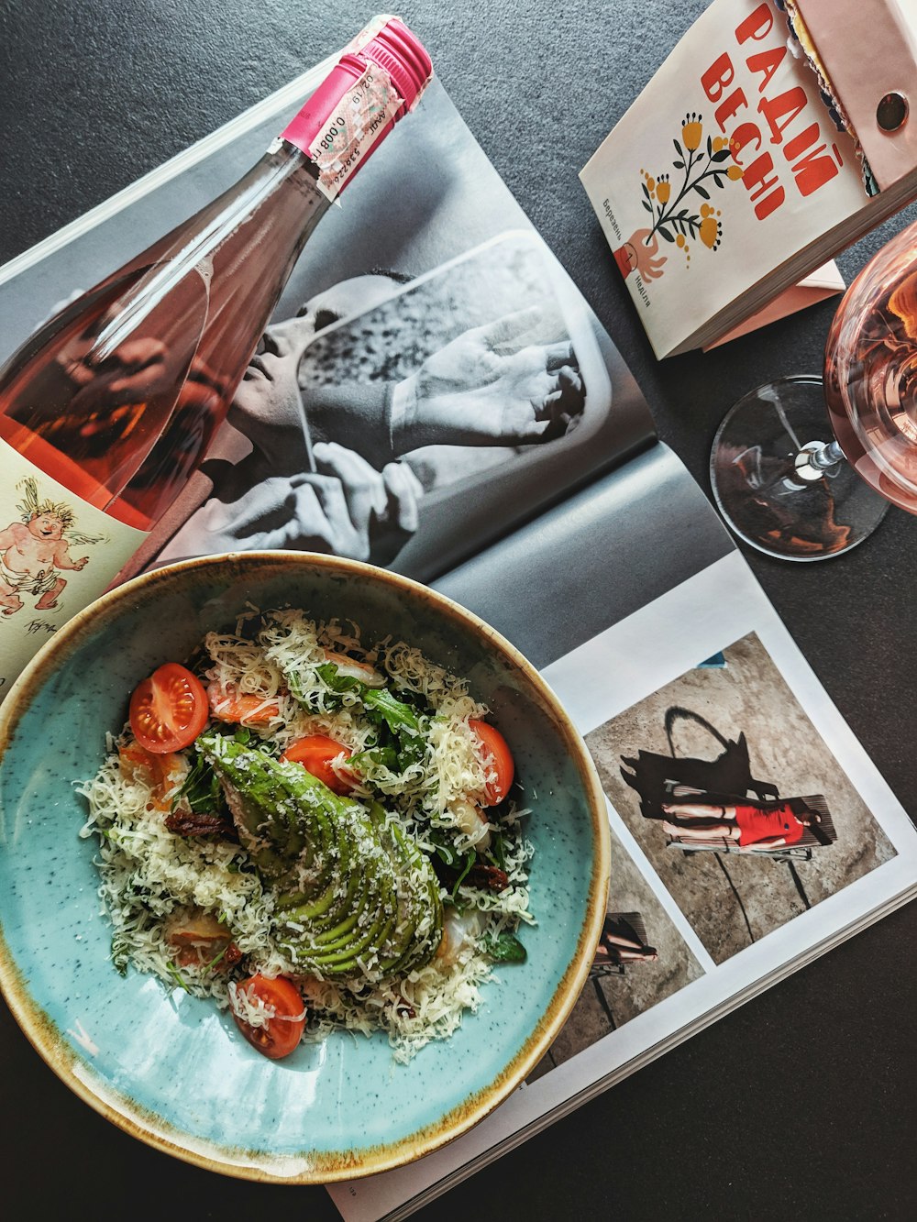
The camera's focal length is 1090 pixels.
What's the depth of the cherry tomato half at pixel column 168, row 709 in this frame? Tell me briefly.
Roughly 40.9 centimeters from the viewpoint.
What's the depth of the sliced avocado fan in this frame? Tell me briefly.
Roughly 38.7 centimeters from the viewpoint.
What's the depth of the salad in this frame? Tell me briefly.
Roughly 38.5 centimeters from the viewpoint.
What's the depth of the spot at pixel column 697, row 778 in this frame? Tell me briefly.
Roughly 46.9 centimeters from the viewpoint.
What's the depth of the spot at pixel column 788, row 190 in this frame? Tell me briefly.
Roughly 36.7 centimeters from the viewpoint.
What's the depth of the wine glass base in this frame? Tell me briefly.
Roughly 48.2 centimeters from the viewpoint.
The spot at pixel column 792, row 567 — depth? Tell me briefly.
Around 47.5 centimeters.
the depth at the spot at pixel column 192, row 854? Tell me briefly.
About 40.5 centimeters.
